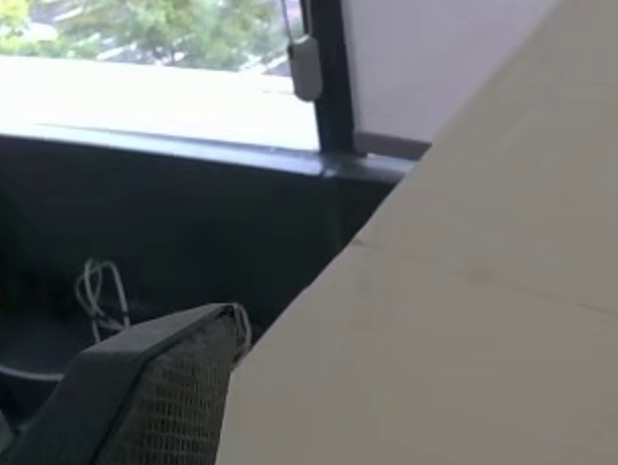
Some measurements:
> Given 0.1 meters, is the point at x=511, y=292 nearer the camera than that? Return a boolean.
false
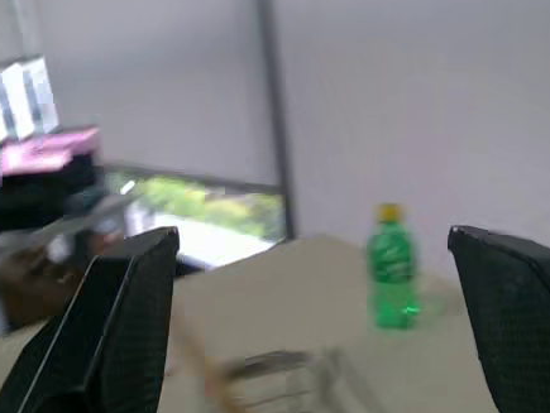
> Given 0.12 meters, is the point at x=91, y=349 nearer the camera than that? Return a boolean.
true
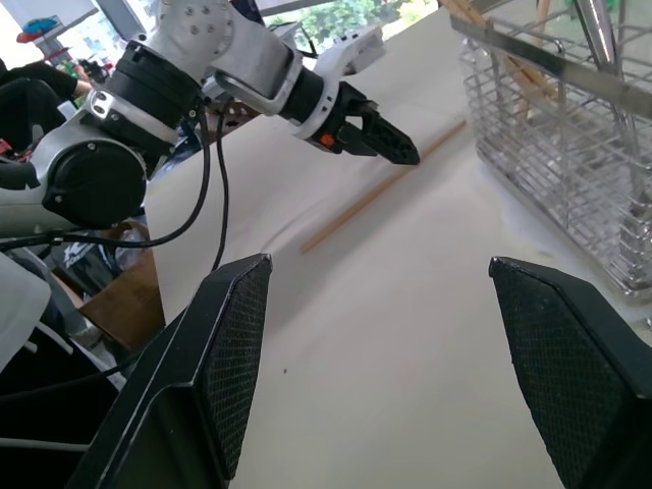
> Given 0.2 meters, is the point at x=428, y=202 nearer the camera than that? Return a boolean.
false
